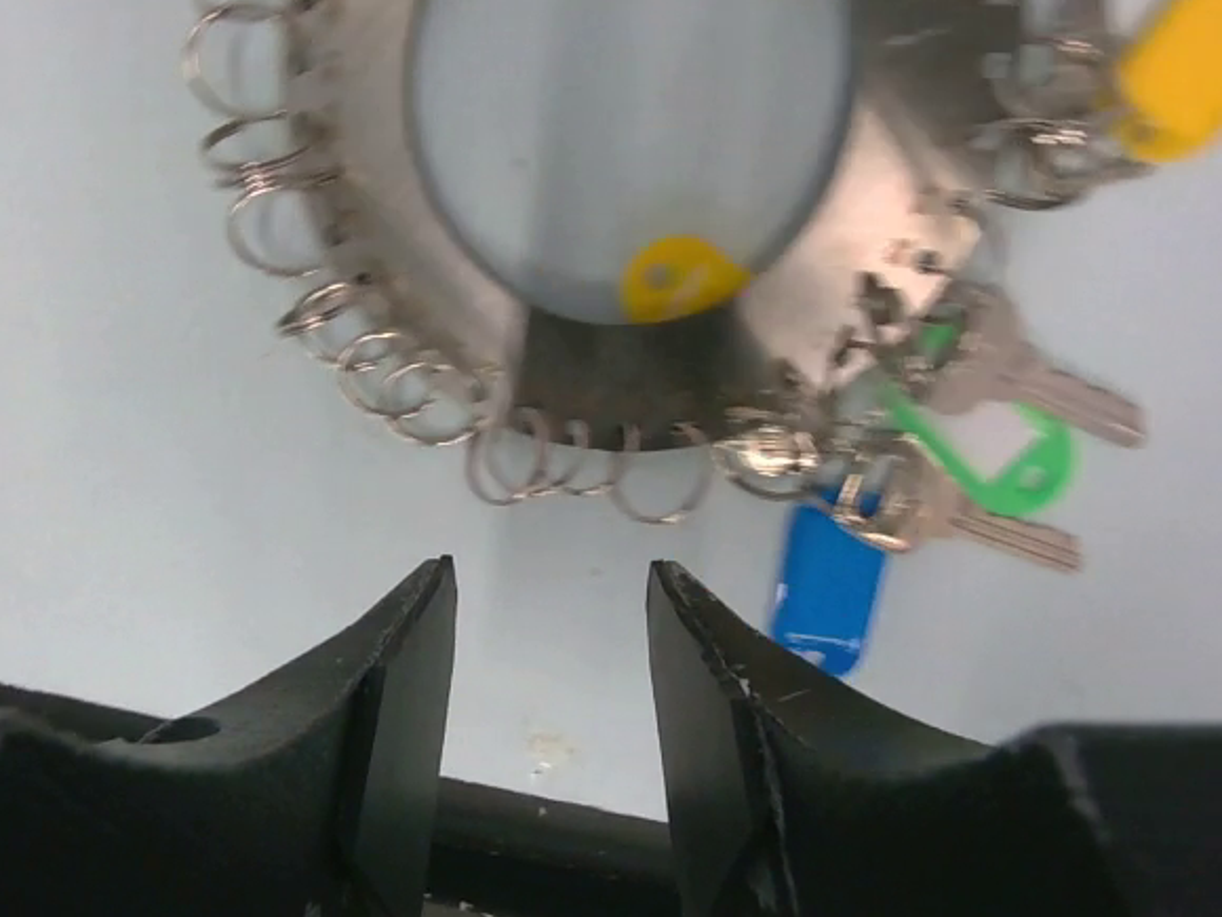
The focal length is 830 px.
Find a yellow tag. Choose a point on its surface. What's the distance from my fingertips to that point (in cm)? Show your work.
Where the fingertips would meet: pixel (550, 581), depth ≈ 14.9 cm
Yellow tag: pixel (681, 277), depth ≈ 17.0 cm
Forward = object depth − fingertip depth = 17.0 − 14.9 = 2.1 cm
Right of the fingertips ≈ 2.7 cm
Down from the fingertips ≈ -6.0 cm
Total distance = √(forward² + right² + down²) = √(2.1² + 2.7² + (-6.0)²) = 6.9 cm
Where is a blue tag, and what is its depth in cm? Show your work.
Position in the image: (831, 568)
Opposite edges: (781, 581), (873, 602)
Apparent span = √((873 − 781)² + (602 − 581)²) = 94 px
Real span ≈ 2.1 cm
Depth = focal length × real span / apparent span = 830 × 2.1 / 94 = 18.5 cm
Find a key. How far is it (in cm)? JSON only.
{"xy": [995, 365], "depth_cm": 16.6}
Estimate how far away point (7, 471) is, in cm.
21.1
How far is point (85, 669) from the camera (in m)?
0.229
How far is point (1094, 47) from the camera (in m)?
0.145
